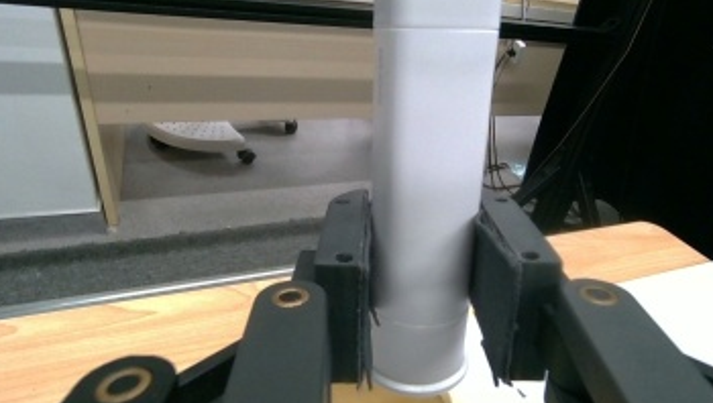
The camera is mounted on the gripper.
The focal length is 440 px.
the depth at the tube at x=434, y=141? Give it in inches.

Maybe 3.3 in.

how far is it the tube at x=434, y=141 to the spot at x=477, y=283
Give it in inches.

Roughly 1.3 in.

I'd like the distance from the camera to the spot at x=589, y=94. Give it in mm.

Depth: 1238 mm.

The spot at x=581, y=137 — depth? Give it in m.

About 1.277 m from the camera.

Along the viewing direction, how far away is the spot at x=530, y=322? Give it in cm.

The depth is 7.6 cm.

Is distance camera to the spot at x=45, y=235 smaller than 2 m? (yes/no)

yes

